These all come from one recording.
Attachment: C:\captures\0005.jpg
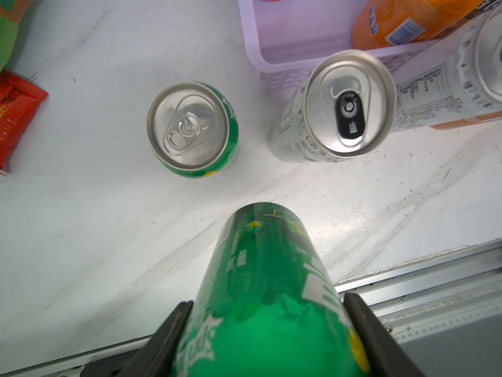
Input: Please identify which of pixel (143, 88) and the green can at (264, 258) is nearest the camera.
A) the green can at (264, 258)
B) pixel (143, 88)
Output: A) the green can at (264, 258)
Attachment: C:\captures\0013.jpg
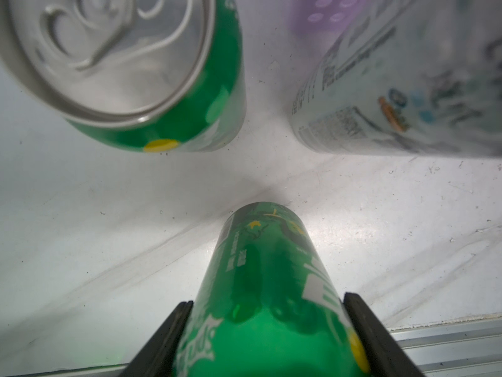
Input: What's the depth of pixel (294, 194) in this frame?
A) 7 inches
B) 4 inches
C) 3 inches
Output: A) 7 inches
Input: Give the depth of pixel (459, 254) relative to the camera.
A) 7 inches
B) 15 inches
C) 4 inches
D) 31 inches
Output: A) 7 inches
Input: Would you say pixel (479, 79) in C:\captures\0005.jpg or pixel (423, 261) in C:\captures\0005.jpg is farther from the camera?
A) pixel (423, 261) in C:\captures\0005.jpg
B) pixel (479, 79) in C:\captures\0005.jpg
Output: A) pixel (423, 261) in C:\captures\0005.jpg
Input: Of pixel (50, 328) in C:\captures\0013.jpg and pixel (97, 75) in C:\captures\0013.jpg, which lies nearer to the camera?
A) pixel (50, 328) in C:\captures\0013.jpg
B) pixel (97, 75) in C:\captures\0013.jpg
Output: B) pixel (97, 75) in C:\captures\0013.jpg
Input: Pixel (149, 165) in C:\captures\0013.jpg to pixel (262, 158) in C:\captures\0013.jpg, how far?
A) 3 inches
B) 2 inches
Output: A) 3 inches
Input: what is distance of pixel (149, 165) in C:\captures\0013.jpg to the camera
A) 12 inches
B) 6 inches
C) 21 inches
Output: B) 6 inches
